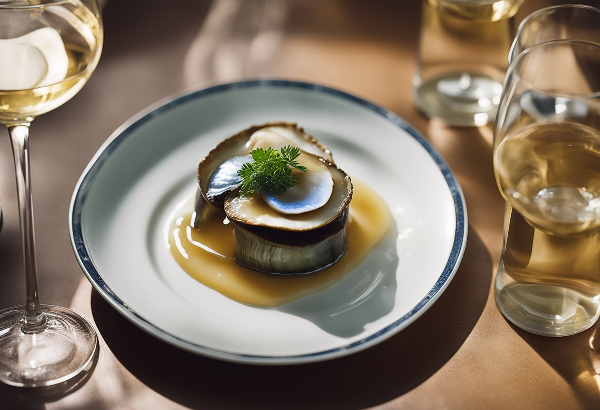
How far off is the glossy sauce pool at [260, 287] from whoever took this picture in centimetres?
51.8
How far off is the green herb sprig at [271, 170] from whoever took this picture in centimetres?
52.5
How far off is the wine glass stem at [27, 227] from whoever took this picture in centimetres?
47.4
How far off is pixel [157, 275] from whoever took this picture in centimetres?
51.8
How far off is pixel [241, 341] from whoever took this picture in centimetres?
47.9
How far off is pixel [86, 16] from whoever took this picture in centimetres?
46.6
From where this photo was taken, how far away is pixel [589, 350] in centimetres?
49.1
